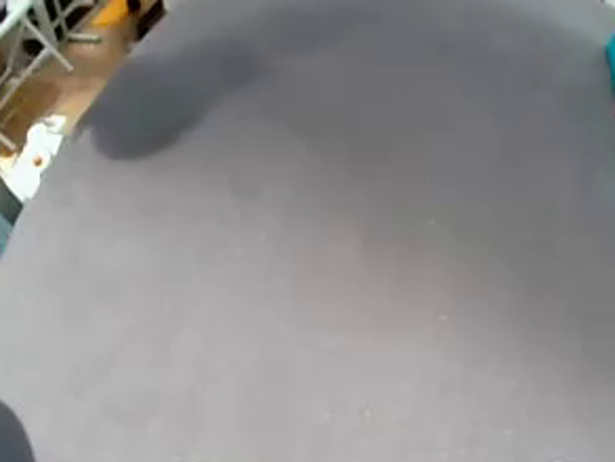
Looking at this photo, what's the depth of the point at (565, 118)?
48.0 cm
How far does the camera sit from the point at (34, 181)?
86.0 cm
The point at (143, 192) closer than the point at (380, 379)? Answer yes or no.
no
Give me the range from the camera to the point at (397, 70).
49.6 cm
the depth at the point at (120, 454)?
28.7 cm
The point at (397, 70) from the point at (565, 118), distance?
22.0 cm
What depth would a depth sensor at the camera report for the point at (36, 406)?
30.2 cm
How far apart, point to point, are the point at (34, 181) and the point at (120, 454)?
79.7 cm
